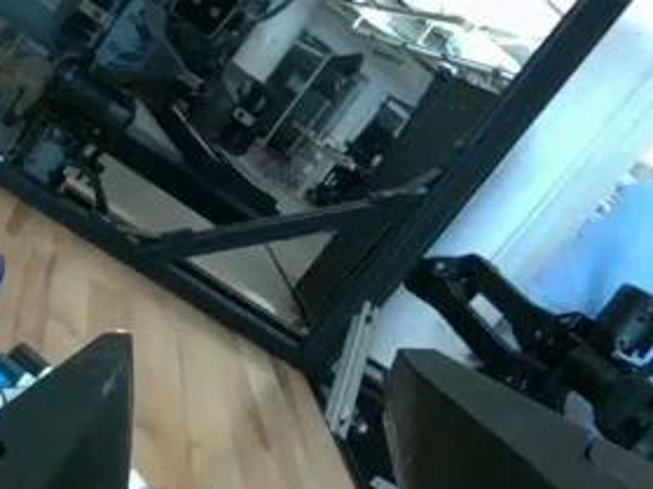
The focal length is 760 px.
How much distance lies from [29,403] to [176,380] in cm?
47.7

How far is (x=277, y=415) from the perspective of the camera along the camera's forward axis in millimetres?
616

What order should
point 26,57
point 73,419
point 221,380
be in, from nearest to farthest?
1. point 73,419
2. point 221,380
3. point 26,57

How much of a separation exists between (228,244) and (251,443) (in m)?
0.230

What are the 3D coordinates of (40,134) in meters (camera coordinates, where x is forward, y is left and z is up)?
(0.657, 0.259, 0.100)

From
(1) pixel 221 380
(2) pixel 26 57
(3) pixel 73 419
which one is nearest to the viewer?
(3) pixel 73 419

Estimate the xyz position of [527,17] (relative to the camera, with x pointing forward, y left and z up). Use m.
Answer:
(4.340, -1.063, 1.231)

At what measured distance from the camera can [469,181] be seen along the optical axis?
69.4 cm

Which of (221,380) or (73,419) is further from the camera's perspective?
(221,380)

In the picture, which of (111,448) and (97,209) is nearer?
(111,448)

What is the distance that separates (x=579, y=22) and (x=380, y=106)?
3.205m

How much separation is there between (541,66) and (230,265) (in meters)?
0.328

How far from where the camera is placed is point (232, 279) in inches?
28.25

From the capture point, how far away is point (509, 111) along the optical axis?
2.250ft

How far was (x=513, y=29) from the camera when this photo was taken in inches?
170.79

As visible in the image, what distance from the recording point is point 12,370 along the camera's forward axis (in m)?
0.392

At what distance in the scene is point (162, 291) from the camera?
670 millimetres

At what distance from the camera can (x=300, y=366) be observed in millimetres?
732

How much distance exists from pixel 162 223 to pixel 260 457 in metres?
0.272

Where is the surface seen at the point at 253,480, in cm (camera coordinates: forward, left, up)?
(49.7, 4.9, -15.5)

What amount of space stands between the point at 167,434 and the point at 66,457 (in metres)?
0.425

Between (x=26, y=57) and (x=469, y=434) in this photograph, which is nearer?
(x=469, y=434)

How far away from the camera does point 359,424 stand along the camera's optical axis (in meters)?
0.705
